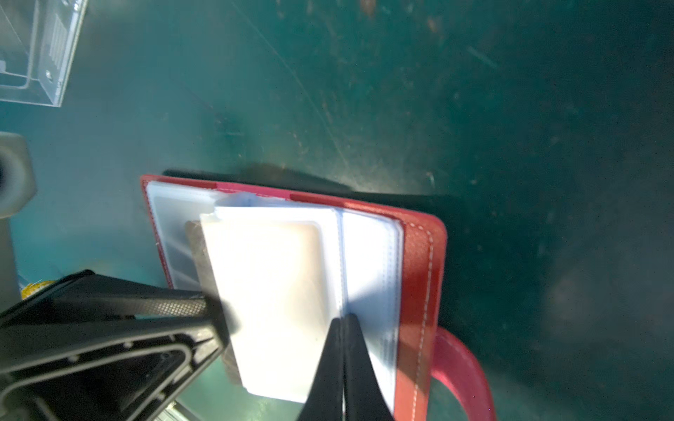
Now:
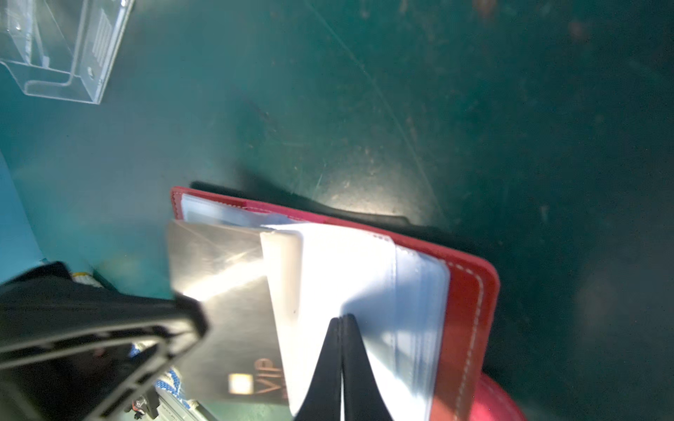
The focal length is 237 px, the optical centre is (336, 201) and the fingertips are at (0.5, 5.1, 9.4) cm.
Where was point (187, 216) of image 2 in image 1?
[154, 202]
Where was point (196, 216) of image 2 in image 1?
[164, 200]
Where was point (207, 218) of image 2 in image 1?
[176, 201]
